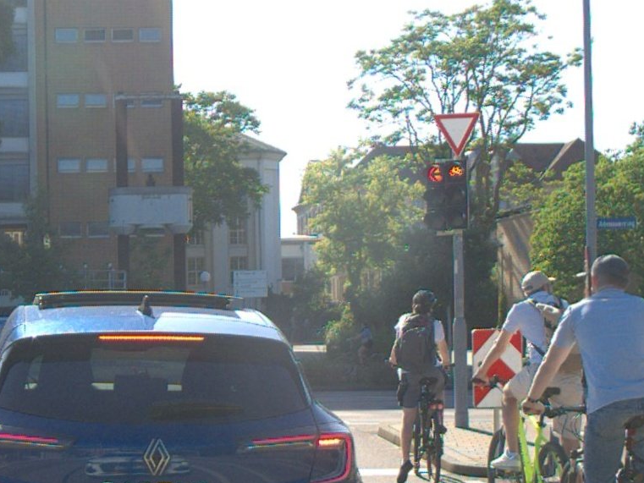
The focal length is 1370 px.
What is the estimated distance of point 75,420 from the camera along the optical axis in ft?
15.7

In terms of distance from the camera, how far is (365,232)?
77.1 meters

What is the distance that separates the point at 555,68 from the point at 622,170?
991 inches

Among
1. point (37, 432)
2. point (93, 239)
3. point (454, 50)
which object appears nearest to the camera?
point (37, 432)

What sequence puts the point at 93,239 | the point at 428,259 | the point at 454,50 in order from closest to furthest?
1. the point at 428,259
2. the point at 454,50
3. the point at 93,239

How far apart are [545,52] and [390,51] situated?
8.74m

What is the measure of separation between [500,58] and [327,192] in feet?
44.7

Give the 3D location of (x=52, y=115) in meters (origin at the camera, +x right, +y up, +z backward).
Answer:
(-15.65, 7.03, -78.55)

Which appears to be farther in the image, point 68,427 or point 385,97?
point 385,97

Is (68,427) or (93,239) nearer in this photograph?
(68,427)

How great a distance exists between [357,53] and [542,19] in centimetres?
981

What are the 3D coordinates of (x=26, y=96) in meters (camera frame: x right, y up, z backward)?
(-17.13, 8.06, -78.48)

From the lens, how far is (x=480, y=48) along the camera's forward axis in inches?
2640

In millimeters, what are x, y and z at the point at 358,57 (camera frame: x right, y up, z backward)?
(1752, 8800, -70284)

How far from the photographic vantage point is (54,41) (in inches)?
3103

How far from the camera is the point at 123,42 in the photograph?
79595 mm

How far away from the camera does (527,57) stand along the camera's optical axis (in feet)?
236

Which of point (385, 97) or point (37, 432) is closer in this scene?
point (37, 432)

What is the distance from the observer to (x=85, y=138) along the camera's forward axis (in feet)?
259

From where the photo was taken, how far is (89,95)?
7914 centimetres

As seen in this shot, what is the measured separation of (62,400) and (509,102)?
64218mm

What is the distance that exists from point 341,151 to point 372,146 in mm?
2103

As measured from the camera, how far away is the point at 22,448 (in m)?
4.79
